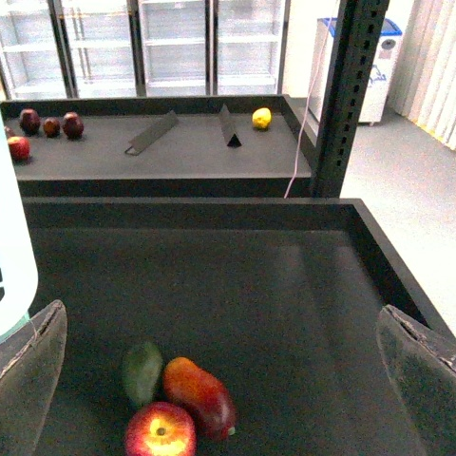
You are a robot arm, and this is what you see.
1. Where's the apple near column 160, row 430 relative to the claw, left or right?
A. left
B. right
A
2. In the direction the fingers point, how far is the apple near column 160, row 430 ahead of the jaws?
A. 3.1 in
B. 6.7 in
B
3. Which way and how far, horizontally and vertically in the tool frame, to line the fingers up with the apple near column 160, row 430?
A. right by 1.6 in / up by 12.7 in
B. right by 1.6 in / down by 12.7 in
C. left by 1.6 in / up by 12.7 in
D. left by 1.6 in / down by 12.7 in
D
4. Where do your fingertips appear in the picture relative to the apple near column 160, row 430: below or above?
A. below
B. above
B
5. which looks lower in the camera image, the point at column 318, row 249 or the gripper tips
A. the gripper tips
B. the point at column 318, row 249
A
